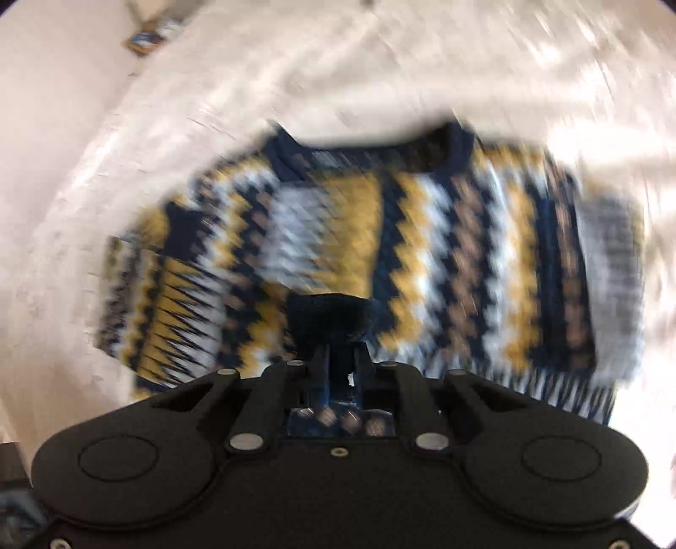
depth to the spot at (542, 367)	0.14 m
the spot at (505, 246) to the sweater at (422, 254) dist	0.05 m
depth reading for the sweater at (422, 254)	0.19 m
camera distance the spot at (163, 34) minus the spot at (505, 246)	0.85 m
distance from camera to the spot at (145, 68)	0.67 m
